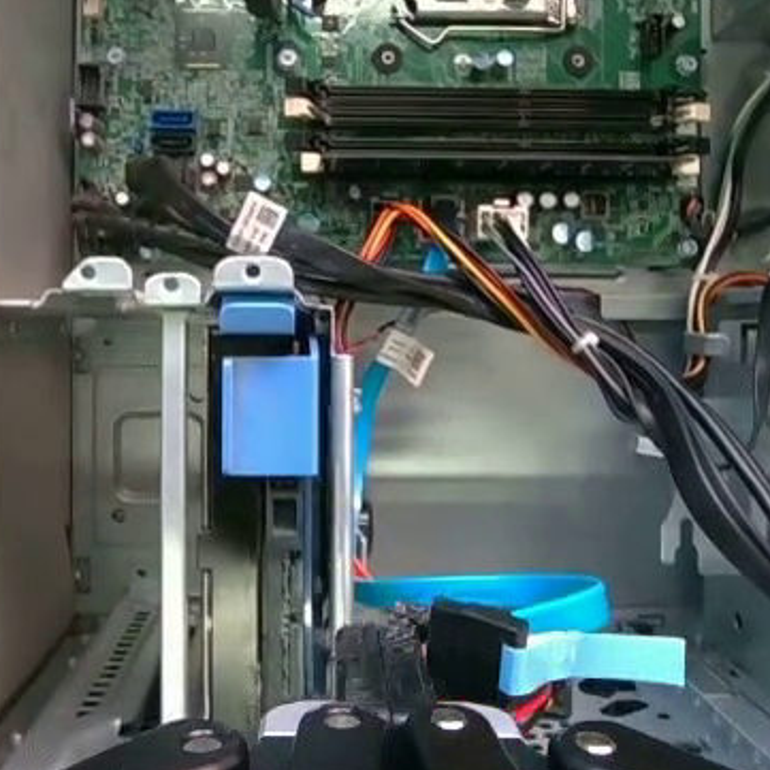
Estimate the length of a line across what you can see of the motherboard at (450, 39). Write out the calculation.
Actual span ~ 24.4 cm
Endpoints: (77, 39), (700, 39)
Apparent span = 700 - 77 = 623 px
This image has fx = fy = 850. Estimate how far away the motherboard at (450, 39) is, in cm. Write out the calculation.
Distance = focal length * actual span / apparent span = 850 * 24.4 / 623 = 33.3 cm
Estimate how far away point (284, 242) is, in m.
0.258
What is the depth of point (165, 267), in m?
0.331
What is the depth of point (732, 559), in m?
0.225
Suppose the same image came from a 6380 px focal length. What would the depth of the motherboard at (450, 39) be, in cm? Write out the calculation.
Distance = focal length * actual span / apparent span = 6380 * 24.4 / 623 = 249.9 cm
